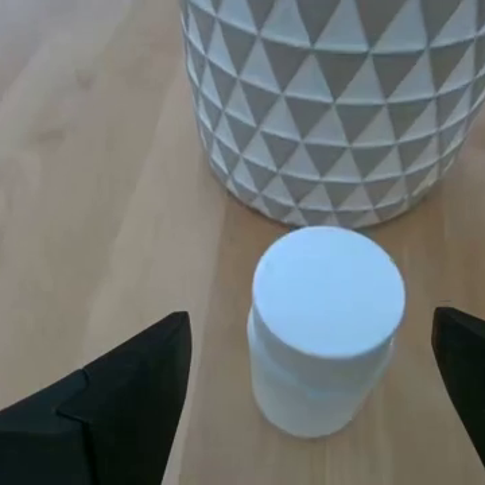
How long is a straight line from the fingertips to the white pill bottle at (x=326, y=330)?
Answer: 1.4 cm
